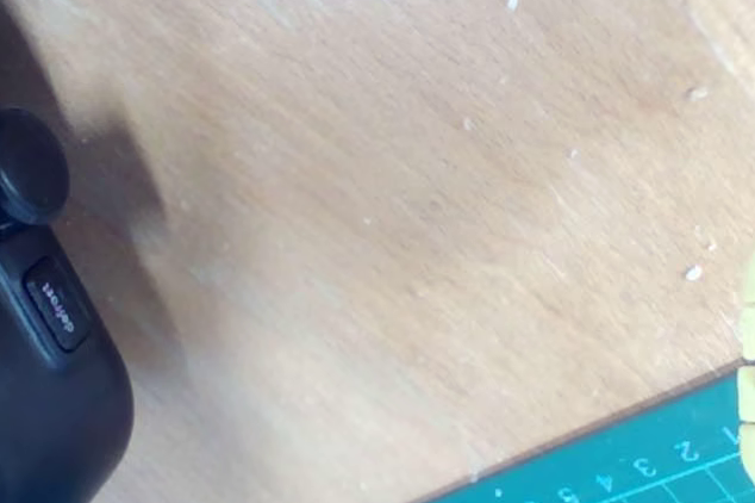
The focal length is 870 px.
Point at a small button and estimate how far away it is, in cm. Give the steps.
Position in the image: (51, 289)
Opposite edges: (36, 265), (82, 341)
Apparent size = sqrt((82 - 36)**2 + (341 - 265)**2) = 89 px
Real size ~ 3.1 cm
Depth = focal length * real size / apparent size = 870 * 3.1 / 89 = 30.3 cm
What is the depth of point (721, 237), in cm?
26.1
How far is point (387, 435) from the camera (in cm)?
34.7
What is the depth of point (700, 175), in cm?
25.4
